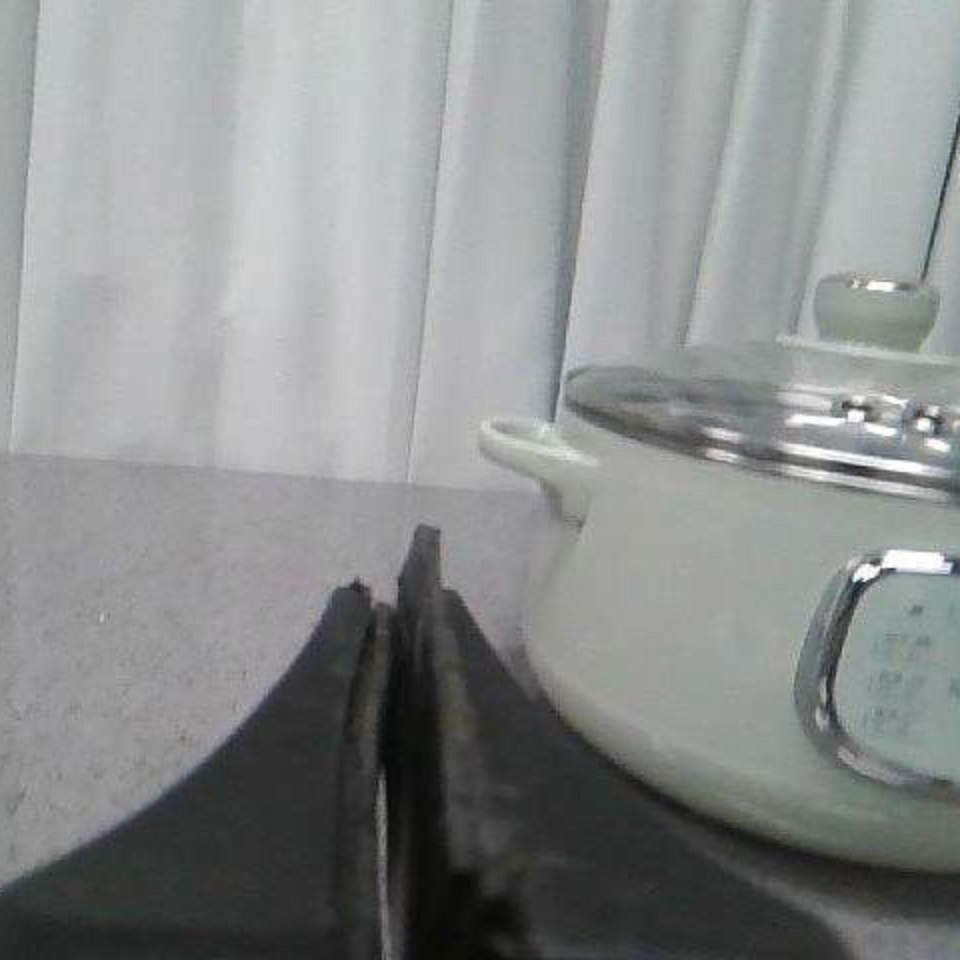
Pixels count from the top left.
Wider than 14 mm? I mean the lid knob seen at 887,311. Yes.
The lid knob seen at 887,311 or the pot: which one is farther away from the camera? The lid knob.
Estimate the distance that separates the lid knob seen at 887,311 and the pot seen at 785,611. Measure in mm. 144 mm.
